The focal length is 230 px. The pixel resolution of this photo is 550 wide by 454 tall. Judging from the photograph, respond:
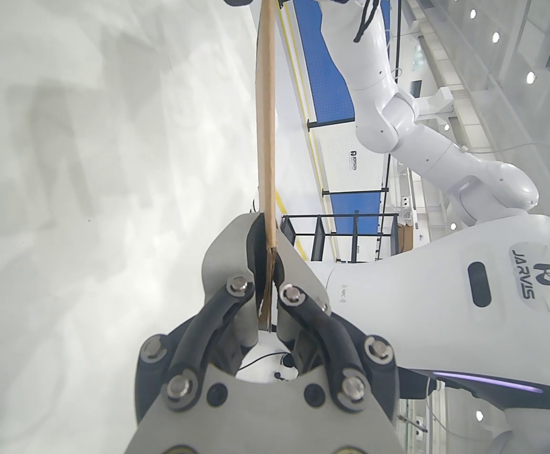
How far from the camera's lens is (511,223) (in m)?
0.347

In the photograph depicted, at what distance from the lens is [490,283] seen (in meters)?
0.308

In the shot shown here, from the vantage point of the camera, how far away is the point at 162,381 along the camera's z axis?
0.203 feet

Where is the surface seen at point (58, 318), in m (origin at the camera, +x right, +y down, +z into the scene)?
(-0.176, 0.074, 0.169)

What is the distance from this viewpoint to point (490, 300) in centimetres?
29.8

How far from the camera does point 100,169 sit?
0.678 ft

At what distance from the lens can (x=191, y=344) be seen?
0.066 metres

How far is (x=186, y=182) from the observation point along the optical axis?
0.321 metres

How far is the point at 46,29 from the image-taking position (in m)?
0.156

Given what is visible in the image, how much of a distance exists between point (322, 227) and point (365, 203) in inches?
77.40

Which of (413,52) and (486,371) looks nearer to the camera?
(486,371)

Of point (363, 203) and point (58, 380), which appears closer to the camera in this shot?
point (58, 380)

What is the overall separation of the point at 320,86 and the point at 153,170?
3.228 meters

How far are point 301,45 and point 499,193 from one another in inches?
119.10

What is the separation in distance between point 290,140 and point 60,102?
268.0 cm

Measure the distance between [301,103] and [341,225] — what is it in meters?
1.936

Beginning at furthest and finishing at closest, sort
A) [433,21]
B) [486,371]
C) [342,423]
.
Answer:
[433,21]
[486,371]
[342,423]

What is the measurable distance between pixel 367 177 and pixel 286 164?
5.806 feet

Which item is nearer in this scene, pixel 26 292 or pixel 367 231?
pixel 26 292

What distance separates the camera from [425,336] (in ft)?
1.134

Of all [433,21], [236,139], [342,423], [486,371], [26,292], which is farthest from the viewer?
[433,21]

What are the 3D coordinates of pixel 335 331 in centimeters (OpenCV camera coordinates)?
(2.0, 3.4, 7.3)

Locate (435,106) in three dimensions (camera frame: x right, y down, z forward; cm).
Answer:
(333.7, -249.9, 470.0)
